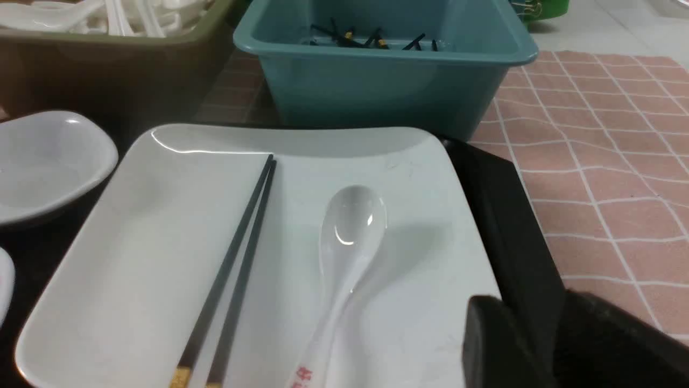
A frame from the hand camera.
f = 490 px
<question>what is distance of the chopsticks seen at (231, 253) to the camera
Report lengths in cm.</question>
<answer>Around 29.9 cm.</answer>
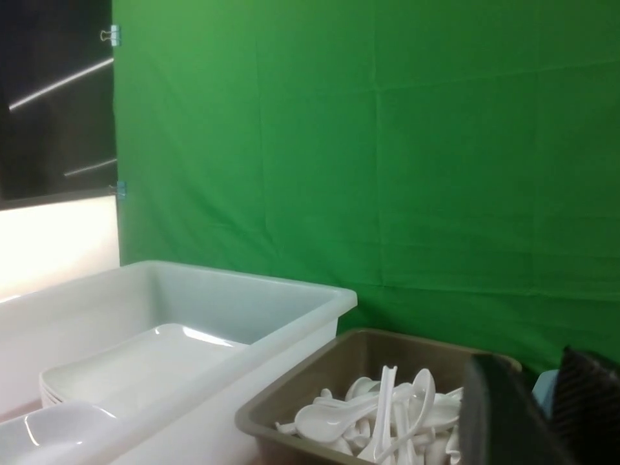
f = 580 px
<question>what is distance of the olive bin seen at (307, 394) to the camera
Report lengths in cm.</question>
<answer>Around 66.2 cm.</answer>
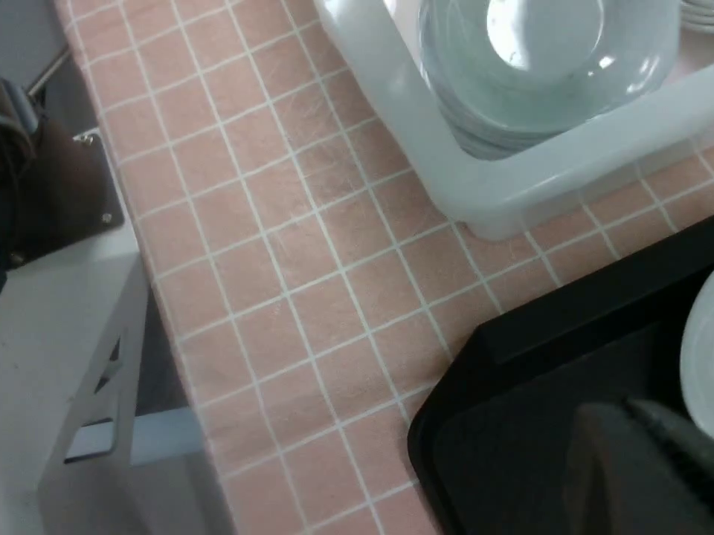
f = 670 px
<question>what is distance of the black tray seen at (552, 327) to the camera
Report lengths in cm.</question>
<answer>Around 37.5 cm.</answer>
